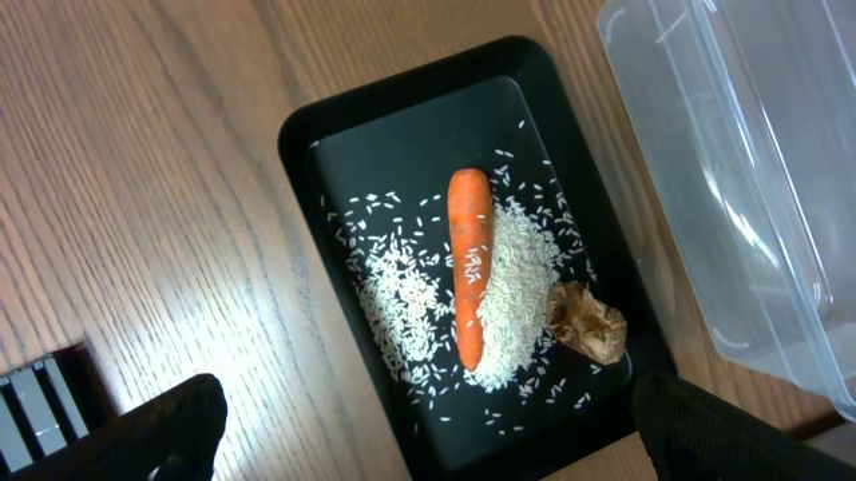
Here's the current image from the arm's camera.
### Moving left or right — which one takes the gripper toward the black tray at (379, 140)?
left

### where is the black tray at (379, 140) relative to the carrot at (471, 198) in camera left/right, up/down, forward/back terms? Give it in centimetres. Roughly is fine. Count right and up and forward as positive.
(-6, 4, 2)

